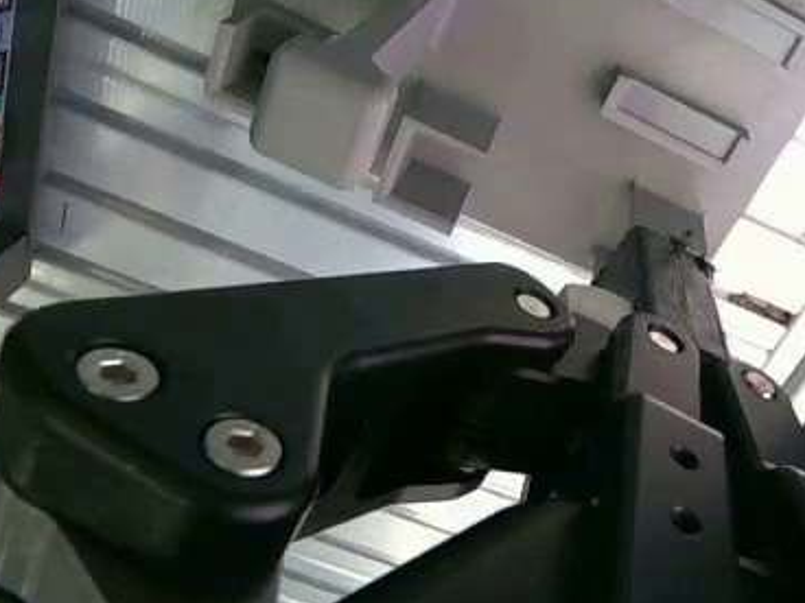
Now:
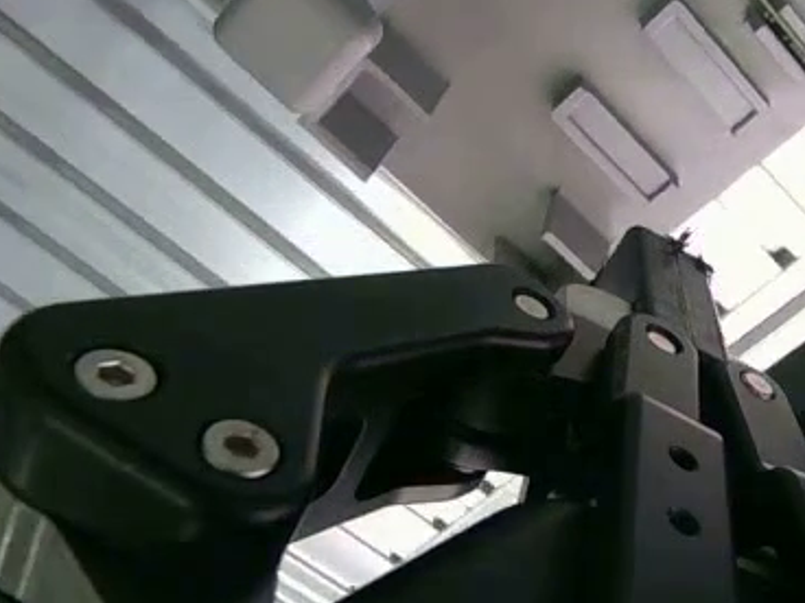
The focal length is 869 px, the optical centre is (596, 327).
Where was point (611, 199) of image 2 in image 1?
[689, 174]
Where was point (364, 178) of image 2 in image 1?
[448, 232]
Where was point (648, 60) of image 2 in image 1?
[681, 26]
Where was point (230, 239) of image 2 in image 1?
hidden
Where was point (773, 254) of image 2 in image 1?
out of view
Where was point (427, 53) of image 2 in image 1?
[470, 97]
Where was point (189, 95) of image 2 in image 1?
[281, 211]
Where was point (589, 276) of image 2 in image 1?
hidden
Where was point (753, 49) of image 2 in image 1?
out of view
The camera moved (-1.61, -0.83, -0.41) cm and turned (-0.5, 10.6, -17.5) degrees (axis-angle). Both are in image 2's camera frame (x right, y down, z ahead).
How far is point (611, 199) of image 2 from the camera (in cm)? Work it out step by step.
Same point in image 1: (689, 174)
Lens distortion: small
With the camera's turn undone = (689, 174) rotated by (0.5, -10.6, 17.5) degrees = (573, 178)
Disparity in x = 573 − 611 = -38 px
Pixels from centre = 573 − 596 = -23 px
Depth = (focal length × move right − pixels from centre × move ahead) / disparity = (869 × (-1.61) − (-23) × (-0.41)) / (-38) = (-1399.09 − 9.43) / (-38) = -1408.52 / (-38) = 37.1 cm
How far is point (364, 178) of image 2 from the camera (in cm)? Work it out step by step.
Same point in image 1: (448, 232)
Lens distortion: small
With the camera's turn undone = (448, 232) rotated by (0.5, -10.6, 17.5) degrees = (317, 153)
Disparity in x = 317 − 364 = -47 px
Pixels from centre = 317 − 596 = -279 px
Depth = (focal length × move right − pixels from centre × move ahead) / disparity = (869 × (-1.61) − (-279) × (-0.41)) / (-47) = (-1399.09 − 114.39) / (-47) = -1513.48 / (-47) = 32.2 cm
